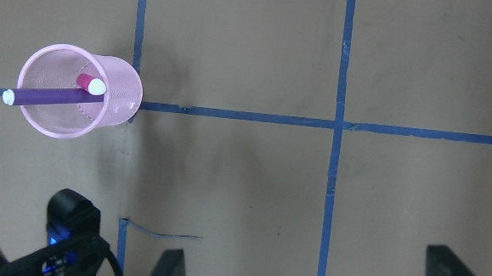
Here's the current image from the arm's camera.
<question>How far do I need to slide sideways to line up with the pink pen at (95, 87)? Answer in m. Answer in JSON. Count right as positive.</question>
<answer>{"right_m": -0.171}</answer>
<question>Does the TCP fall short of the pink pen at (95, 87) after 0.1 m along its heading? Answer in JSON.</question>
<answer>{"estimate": true}</answer>
